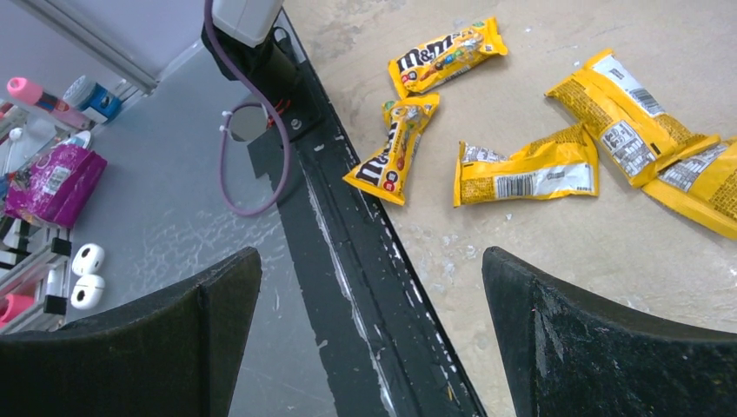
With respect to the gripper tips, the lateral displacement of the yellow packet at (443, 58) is 7 centimeters right.
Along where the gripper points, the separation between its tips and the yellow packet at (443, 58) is 30 centimeters.
